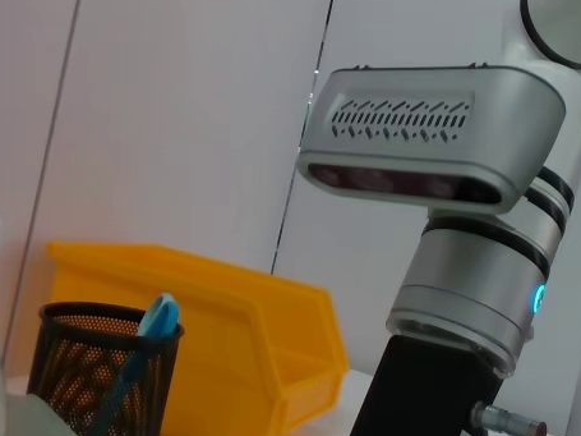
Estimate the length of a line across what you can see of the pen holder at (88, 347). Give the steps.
True span ≈ 6.5 cm
Opposite edges: (47, 403), (161, 421)
Apparent span = √((161 − 47)² + (421 − 403)²) = 115 px
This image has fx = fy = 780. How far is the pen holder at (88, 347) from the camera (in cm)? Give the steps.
Distance = focal length × true span / apparent span = 780 × 6.5 / 115 = 44.1 cm
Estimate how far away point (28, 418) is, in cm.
42.3
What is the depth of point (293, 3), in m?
0.92
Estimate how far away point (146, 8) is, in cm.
70.1
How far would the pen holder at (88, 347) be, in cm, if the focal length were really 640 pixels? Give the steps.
Distance = focal length × true span / apparent span = 640 × 6.5 / 115 = 36.2 cm
